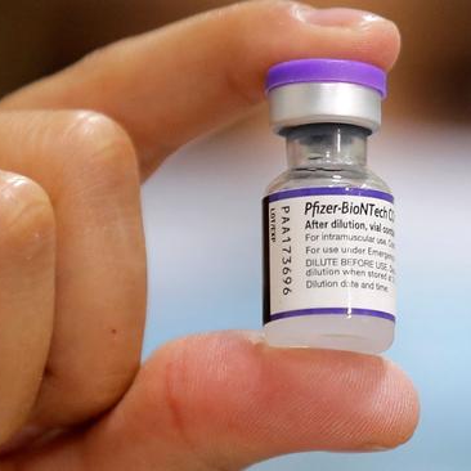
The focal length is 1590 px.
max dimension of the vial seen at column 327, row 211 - 4 cm
